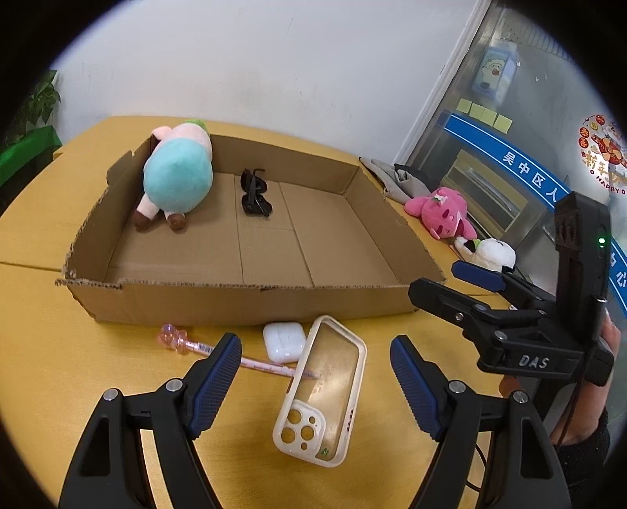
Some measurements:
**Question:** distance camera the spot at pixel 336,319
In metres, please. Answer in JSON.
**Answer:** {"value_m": 0.277}

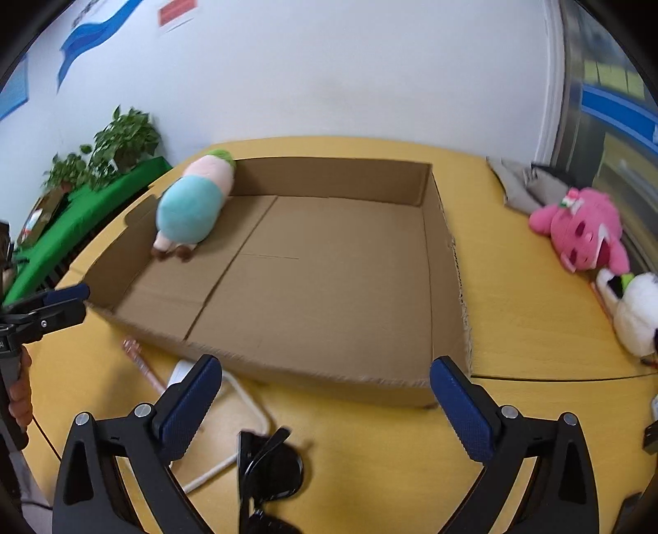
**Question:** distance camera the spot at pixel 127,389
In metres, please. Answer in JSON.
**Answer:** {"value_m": 0.203}

